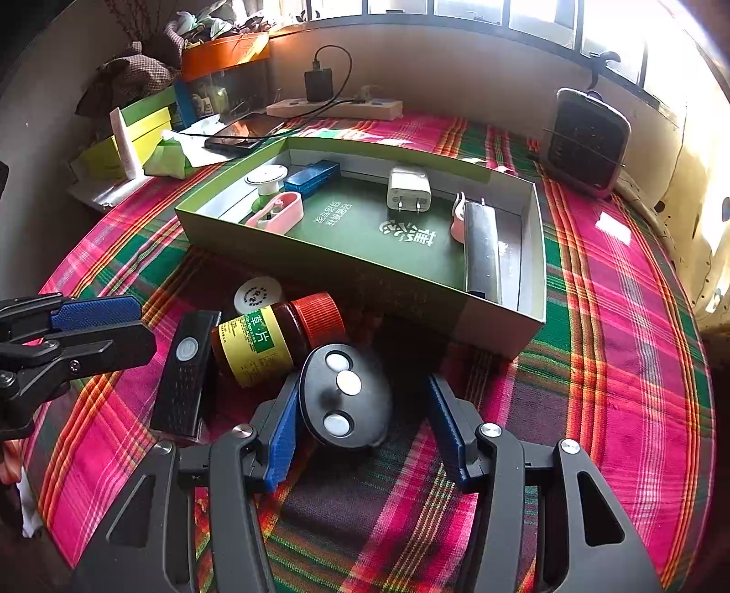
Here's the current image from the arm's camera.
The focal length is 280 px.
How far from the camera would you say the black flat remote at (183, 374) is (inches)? 4.1 inches
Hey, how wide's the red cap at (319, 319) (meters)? 0.016 meters
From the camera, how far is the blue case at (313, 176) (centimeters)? 21.7 centimeters
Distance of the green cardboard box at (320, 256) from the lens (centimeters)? 13.5 centimeters
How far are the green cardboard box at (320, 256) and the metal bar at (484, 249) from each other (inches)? 3.6 inches
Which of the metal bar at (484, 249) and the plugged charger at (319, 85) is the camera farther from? the plugged charger
